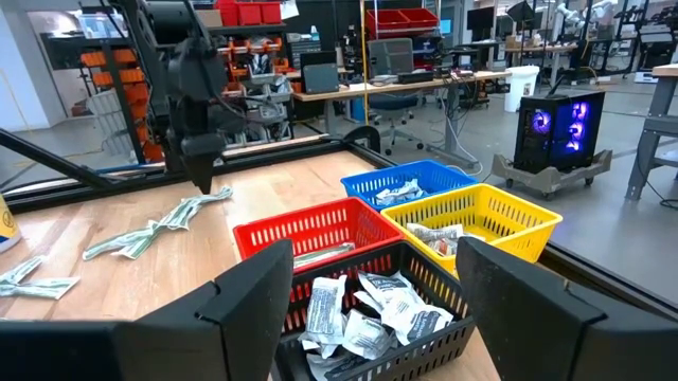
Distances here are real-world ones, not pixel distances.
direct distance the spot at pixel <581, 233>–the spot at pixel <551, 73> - 4.00 metres
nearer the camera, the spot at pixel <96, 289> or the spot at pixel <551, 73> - the spot at pixel <96, 289>
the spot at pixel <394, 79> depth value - 2.64 metres
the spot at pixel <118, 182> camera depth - 0.66 metres
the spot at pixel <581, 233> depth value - 1.81 metres
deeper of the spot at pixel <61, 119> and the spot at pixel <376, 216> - the spot at pixel <61, 119>
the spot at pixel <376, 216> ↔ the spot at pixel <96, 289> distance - 0.32 metres
